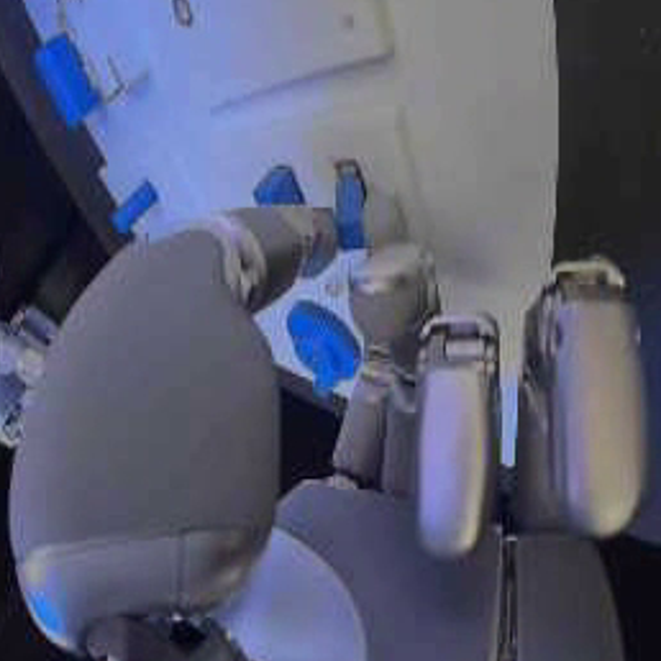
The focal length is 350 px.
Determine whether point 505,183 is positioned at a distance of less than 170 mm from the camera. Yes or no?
Yes
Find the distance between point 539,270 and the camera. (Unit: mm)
123 mm
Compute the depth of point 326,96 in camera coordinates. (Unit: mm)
119 mm
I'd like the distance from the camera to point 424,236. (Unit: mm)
140 mm
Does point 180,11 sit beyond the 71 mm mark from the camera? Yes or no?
Yes
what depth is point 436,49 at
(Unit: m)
0.089 m
